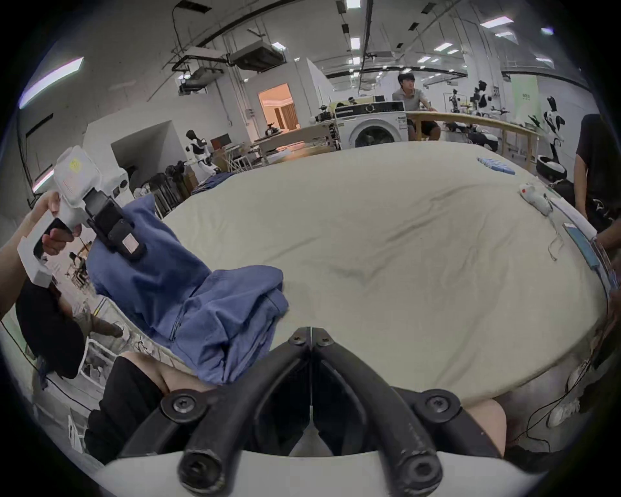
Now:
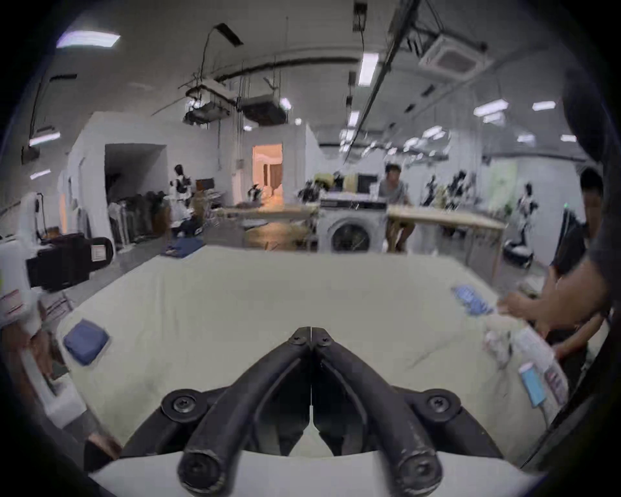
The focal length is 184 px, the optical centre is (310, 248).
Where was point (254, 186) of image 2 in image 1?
[270, 126]
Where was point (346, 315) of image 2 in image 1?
[372, 175]
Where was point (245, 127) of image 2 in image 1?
[244, 79]
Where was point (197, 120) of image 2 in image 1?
[192, 88]
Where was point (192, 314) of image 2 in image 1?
[226, 209]
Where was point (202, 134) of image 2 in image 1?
[203, 99]
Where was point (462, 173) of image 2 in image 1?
[482, 83]
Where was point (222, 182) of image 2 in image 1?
[237, 136]
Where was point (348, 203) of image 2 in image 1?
[363, 108]
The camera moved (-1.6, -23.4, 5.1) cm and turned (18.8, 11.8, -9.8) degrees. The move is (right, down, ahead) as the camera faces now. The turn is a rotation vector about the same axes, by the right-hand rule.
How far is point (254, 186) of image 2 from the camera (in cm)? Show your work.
In image 1: (270, 126)
Lens distortion: too large to triangulate
Depth ≈ 363.8 cm
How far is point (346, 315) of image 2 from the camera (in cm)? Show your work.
In image 1: (372, 175)
Lens distortion: too large to triangulate
Depth ≈ 56.2 cm
